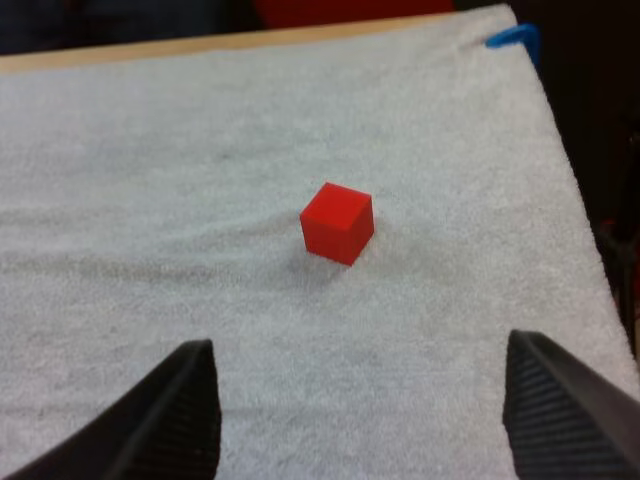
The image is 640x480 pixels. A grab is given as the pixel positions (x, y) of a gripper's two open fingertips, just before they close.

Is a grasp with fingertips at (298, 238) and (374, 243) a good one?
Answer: Yes

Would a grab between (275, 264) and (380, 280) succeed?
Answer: No

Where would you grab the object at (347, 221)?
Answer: [[294, 217], [385, 253]]

